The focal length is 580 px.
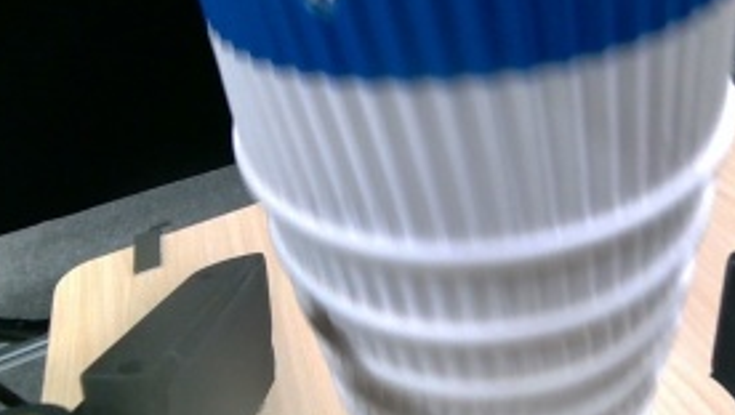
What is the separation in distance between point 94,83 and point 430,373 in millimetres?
1333

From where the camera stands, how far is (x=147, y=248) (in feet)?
1.611

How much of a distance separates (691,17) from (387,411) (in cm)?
8.1

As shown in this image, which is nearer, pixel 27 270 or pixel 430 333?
pixel 430 333

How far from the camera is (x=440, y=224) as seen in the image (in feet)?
0.238

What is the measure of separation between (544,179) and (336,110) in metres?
0.026

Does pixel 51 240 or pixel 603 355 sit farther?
pixel 51 240

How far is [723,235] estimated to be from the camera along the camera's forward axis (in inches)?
14.72

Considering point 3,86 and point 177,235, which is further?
point 3,86

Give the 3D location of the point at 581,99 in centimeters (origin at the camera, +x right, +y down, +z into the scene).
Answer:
(2.4, -1.2, 6.2)

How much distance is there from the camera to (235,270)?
0.090 meters

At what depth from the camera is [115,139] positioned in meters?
1.365

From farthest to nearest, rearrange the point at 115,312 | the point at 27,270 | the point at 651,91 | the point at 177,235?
the point at 27,270, the point at 177,235, the point at 115,312, the point at 651,91

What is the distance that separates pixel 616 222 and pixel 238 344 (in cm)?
5.5

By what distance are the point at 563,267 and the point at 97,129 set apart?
1.411 meters

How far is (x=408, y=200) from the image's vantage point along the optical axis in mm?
72

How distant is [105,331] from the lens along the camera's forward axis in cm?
43.3

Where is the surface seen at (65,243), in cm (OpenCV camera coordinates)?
(-79.0, 9.9, 163.2)

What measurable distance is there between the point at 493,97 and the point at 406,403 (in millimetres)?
61

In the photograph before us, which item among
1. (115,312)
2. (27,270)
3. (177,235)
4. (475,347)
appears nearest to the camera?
(475,347)

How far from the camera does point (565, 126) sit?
0.209 feet

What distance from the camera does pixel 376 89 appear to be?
0.064m

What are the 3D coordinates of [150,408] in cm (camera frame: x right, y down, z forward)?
(-2.4, 2.2, 6.5)
